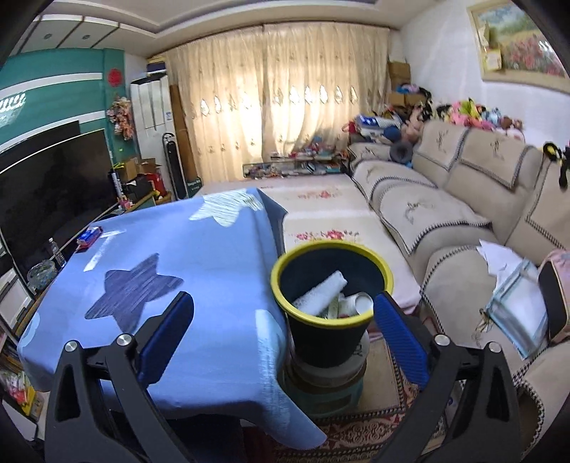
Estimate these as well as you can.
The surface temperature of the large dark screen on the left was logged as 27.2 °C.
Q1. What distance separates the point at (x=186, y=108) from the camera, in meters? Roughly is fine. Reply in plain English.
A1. Estimated at 2.4 m.

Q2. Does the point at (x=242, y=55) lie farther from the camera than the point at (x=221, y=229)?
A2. Yes

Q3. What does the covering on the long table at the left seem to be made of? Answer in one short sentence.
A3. It seems to be made of fabric.

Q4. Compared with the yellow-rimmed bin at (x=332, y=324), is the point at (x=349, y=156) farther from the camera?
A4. Yes

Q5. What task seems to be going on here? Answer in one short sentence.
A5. The gripper seems to be putting trash into a bin or taking it out.

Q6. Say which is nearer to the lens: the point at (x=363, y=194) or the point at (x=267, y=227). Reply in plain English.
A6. The point at (x=267, y=227), by the look of it.

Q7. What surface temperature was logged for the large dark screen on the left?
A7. 27.2 °C

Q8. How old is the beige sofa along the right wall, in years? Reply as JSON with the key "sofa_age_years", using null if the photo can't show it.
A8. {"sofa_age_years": null}

